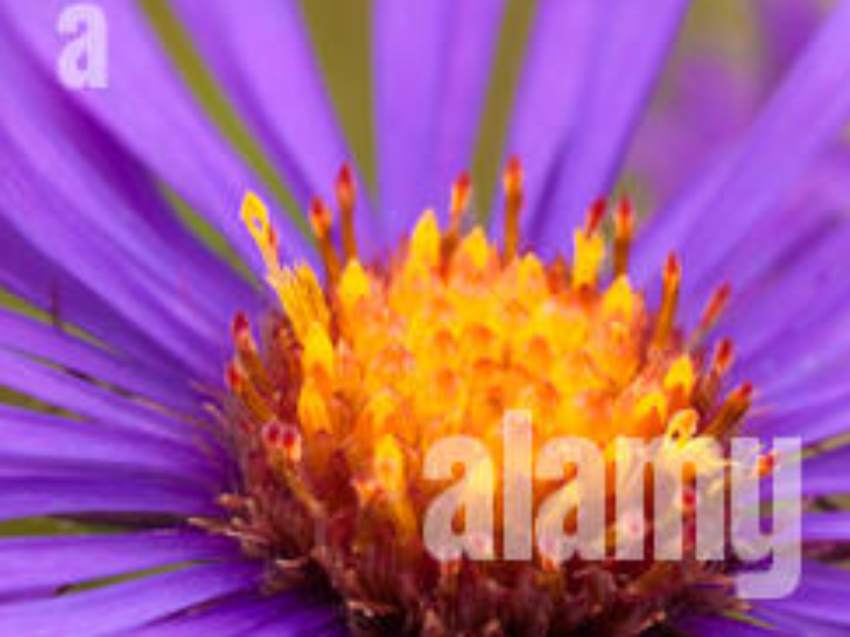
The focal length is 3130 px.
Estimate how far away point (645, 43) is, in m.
0.09
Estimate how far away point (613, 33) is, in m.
0.09
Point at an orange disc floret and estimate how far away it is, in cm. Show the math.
Location: (477, 379)
Edges: (232, 365), (722, 484)
Apparent size = sqrt((722 - 232)^2 + (484 - 365)^2) = 504 px
Real size: about 1.3 cm
Depth = focal length * real size / apparent size = 3130 * 1.3 / 504 = 8.1 cm
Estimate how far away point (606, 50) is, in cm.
9.0
